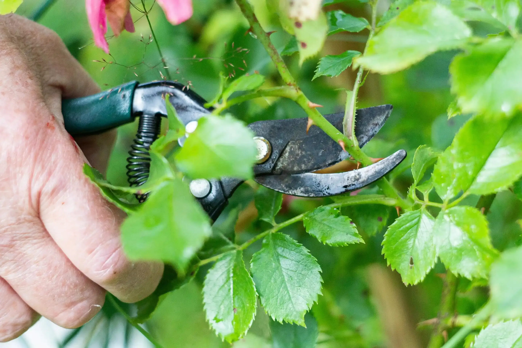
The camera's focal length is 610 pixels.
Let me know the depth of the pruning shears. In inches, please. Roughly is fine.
10 inches

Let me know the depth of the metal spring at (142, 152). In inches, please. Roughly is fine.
10 inches

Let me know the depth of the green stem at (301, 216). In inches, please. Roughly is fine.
9 inches

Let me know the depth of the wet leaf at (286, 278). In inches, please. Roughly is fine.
9 inches

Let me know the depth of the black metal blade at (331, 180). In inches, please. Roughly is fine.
9 inches

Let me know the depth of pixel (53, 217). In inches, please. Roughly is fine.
9 inches

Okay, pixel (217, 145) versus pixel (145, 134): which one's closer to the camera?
Pixel (217, 145)

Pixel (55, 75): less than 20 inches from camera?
Yes

